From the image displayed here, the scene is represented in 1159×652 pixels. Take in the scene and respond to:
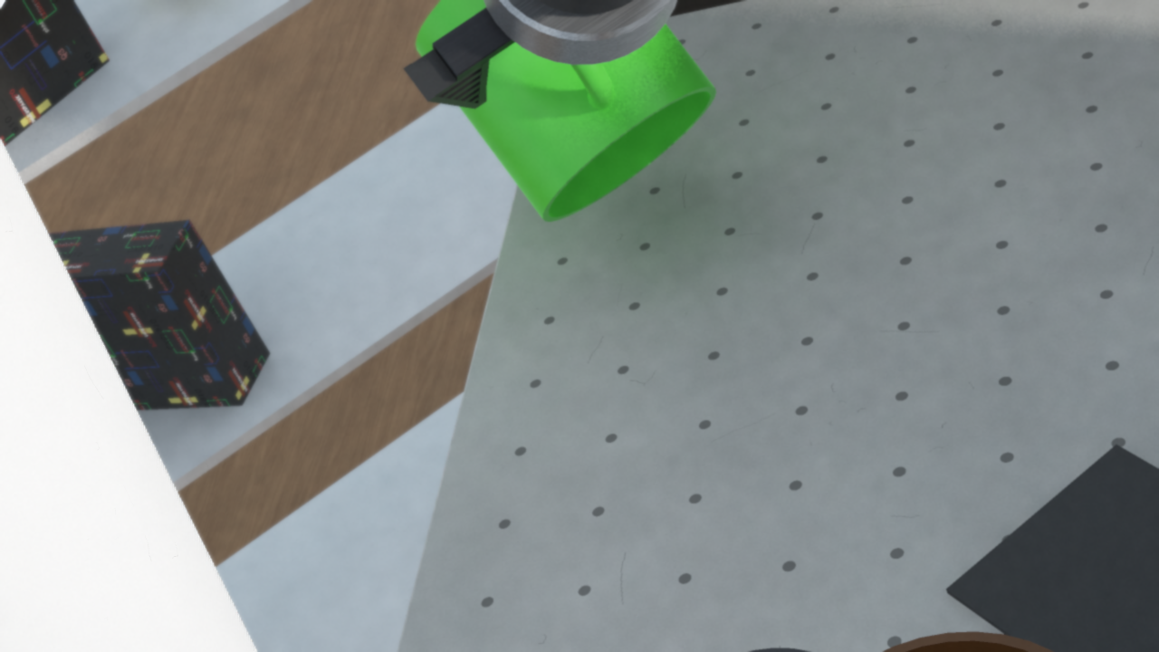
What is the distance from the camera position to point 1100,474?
667 mm

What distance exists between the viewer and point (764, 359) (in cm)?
77.0

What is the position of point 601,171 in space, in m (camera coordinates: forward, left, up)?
(0.860, -0.010, 0.067)

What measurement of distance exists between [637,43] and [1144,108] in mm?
233

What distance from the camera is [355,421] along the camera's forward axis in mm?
2029

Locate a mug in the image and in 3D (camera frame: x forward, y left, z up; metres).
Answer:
[579,113], at (0.778, 0.000, 0.083)

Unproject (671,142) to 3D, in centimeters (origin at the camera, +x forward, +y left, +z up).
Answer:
(85.5, -4.0, 7.9)

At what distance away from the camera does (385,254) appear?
1.683 meters

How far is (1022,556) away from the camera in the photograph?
0.653 m

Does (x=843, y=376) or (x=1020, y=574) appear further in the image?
(x=843, y=376)

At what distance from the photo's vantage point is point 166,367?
1585 millimetres

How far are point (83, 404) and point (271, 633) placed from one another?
4.973ft

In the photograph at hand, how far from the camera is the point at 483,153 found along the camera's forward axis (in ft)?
5.729

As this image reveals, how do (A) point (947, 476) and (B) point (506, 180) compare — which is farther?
(B) point (506, 180)

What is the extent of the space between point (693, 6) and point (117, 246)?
2.255 feet

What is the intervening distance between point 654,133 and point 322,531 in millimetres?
1120

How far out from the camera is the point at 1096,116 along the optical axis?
0.810 meters

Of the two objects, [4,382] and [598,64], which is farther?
[598,64]
